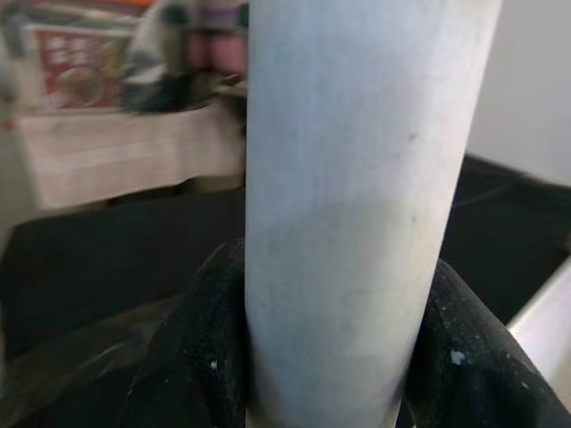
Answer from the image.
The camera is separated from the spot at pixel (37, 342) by twenty-seven centimetres.
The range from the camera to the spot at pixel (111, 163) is seventy-eight centimetres.
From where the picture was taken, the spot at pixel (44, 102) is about sixty-nine centimetres away.
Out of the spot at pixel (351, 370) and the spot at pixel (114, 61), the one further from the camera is the spot at pixel (114, 61).
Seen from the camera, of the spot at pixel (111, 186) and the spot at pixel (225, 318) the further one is the spot at pixel (111, 186).
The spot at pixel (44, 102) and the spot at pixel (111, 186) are twenty centimetres apart.
